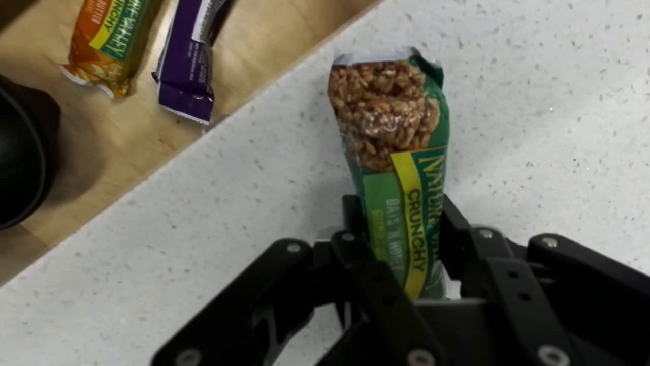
Input: How far does the green granola bar seen at (401, 168) lie from the point of view of this shot in centimetres? No need to be exact. Just the number.
Output: 13
Input: What's the range from the camera to the point at (399, 35) in centimetres? No need to be exact. Just the number.
Output: 16
Input: Camera-to-point at (635, 95) range in centimetres? No need to be exact. Just the number.
Output: 18
Input: I'd like the distance from the camera to the point at (578, 205). Answer in centimetres. No need to be exact. Just the number.
Output: 20
